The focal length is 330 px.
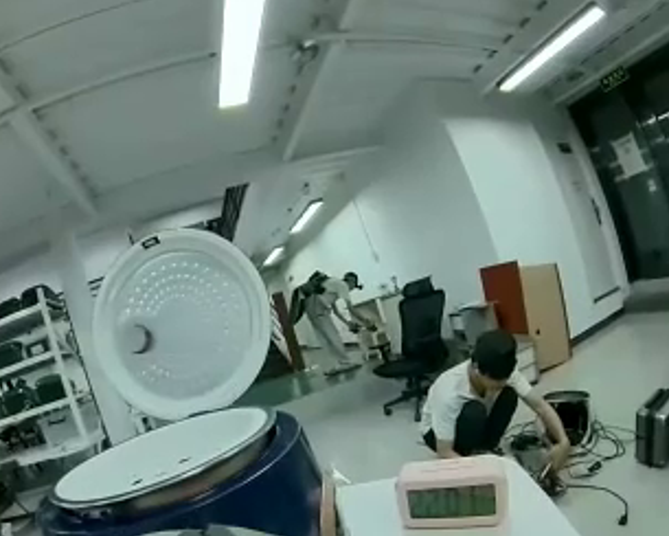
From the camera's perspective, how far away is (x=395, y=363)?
2.970 m

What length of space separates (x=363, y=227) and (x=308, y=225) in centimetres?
101.3

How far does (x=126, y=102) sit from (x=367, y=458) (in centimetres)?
301.3

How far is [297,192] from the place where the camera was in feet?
16.226

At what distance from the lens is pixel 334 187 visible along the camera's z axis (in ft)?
16.622

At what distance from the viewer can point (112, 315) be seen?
0.404m

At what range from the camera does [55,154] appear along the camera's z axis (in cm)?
189.8

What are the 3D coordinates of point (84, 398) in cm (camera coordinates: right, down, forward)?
(-216.5, 108.4, 219.6)

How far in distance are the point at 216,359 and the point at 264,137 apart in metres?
3.375

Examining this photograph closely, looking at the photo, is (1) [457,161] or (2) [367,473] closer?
(2) [367,473]

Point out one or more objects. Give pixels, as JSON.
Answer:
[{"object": "tray", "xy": [167, 455]}]

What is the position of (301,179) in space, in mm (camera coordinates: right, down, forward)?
(-402, -1194, 4637)

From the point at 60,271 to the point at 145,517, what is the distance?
3430mm

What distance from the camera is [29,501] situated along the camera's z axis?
151.2cm

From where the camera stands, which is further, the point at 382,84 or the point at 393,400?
the point at 382,84

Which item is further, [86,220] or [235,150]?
[235,150]

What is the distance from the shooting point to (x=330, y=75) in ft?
9.358

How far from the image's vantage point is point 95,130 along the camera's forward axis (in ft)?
6.865
